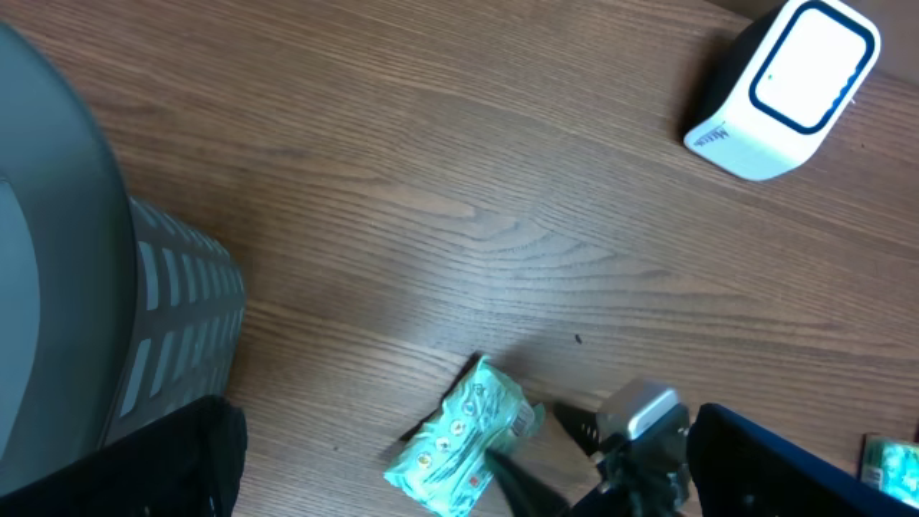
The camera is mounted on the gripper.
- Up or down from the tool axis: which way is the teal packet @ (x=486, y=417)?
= down
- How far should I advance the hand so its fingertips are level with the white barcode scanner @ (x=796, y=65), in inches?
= 12.5
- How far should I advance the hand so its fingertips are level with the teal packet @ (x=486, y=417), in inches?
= 8.1
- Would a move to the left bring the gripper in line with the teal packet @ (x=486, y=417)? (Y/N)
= N
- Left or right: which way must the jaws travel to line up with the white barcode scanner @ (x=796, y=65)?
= right
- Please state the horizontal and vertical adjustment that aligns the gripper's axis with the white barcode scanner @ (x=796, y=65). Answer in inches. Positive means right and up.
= (10.2, 2.0)
